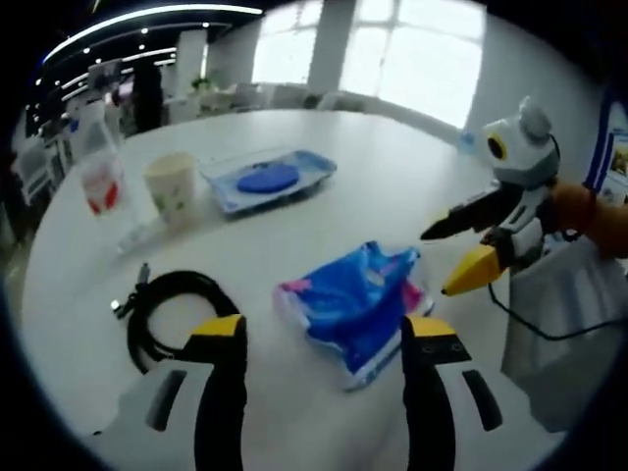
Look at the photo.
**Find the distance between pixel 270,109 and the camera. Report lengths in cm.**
205.8 centimeters

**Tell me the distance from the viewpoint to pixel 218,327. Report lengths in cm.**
8.9 centimeters

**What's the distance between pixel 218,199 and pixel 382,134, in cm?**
85.5 centimeters

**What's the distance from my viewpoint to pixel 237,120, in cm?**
72.5 centimeters

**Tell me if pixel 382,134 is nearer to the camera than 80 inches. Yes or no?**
yes

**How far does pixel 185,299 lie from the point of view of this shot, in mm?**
149 millimeters

